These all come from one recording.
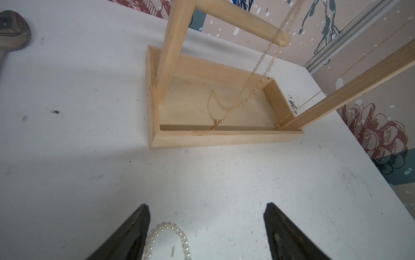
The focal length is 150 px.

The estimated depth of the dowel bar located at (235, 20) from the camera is 15 centimetres.
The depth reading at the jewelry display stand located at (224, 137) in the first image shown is 22 centimetres.
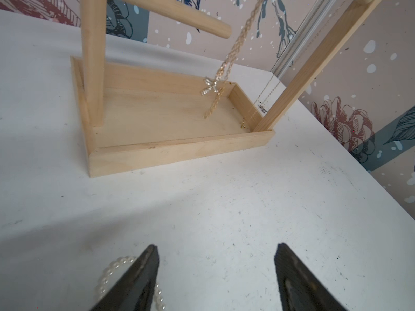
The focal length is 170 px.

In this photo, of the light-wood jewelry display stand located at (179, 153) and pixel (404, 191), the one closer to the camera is the light-wood jewelry display stand located at (179, 153).
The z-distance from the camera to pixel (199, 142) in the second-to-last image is 21 centimetres.
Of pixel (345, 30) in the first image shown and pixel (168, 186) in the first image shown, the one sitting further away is pixel (345, 30) in the first image shown.
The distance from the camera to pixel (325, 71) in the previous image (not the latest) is 65 centimetres.
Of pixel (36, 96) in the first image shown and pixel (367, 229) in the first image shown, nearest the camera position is pixel (36, 96) in the first image shown.
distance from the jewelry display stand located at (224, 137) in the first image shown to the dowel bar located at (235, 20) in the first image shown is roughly 13 centimetres
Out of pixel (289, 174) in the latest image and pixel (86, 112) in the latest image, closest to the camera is pixel (86, 112) in the latest image.
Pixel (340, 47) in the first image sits 60 centimetres from the camera.
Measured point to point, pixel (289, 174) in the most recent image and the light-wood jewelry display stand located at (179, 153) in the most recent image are 23 centimetres apart.
